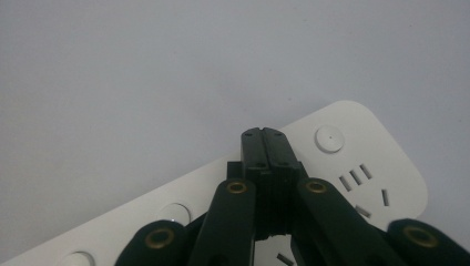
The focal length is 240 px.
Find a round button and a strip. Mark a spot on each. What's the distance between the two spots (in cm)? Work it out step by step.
Round button: at (329, 139), depth: about 12.3 cm
Strip: at (359, 183), depth: about 11.5 cm
Difference in the image plane: about 2.4 cm
Depth difference = 12.3 - 11.5 = 0.8 cm
Total distance = sqrt(difference in the image plane^2 + depth difference^2) = sqrt(2.4^2 + 0.8^2) = 2.5 cm
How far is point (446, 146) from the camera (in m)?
0.161
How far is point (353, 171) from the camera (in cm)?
11.8
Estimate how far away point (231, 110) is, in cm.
16.3
